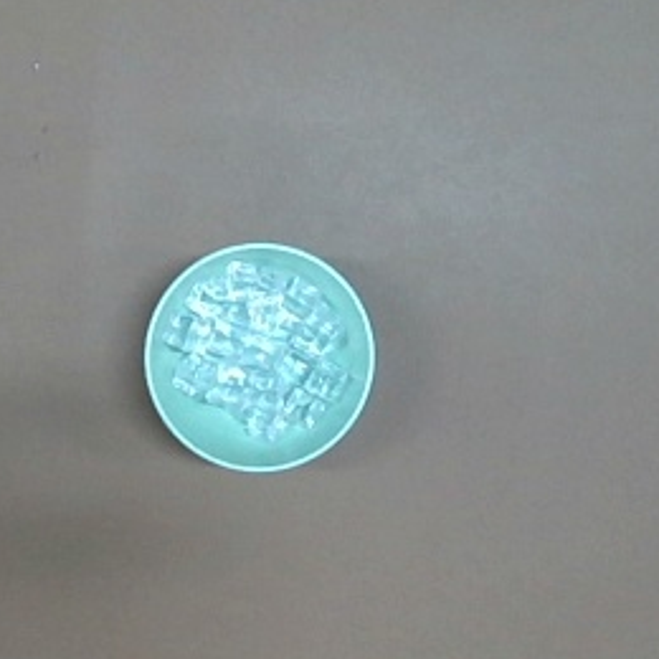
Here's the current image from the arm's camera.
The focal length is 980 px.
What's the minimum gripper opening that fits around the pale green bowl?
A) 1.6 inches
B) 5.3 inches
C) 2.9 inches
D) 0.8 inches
B
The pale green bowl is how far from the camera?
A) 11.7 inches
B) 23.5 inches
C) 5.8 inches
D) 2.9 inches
B
